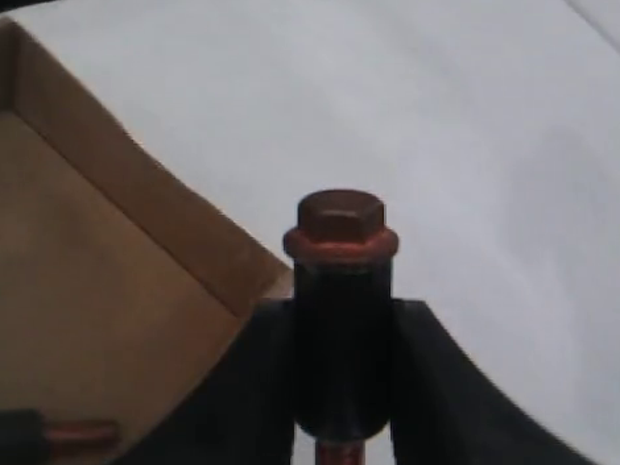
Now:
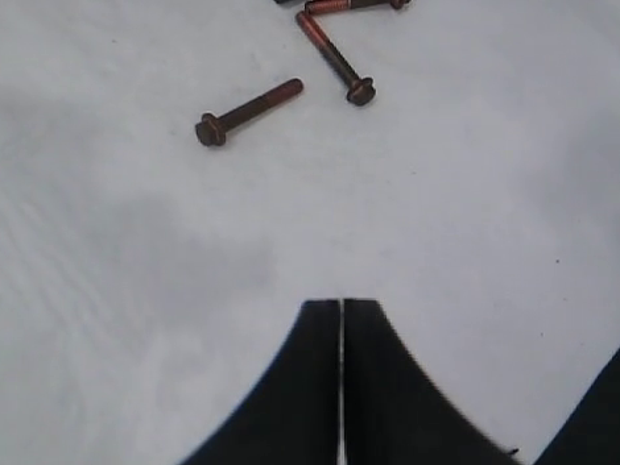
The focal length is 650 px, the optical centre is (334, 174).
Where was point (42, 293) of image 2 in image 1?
out of view
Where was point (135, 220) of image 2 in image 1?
out of view
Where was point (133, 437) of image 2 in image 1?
out of view
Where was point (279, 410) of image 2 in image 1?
on the gripper
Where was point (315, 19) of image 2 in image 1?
out of view
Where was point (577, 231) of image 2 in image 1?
out of view
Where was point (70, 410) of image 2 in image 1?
out of view
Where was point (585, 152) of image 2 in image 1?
out of view
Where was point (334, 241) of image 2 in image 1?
out of view
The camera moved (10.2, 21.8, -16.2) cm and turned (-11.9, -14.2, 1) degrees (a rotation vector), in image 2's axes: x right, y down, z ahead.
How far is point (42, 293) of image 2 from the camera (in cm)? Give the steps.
In image 1: out of view, so can't triangulate
Depth by eye ~ 31.6 cm
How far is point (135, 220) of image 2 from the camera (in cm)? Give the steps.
In image 1: out of view, so can't triangulate
Depth by eye ~ 34.1 cm
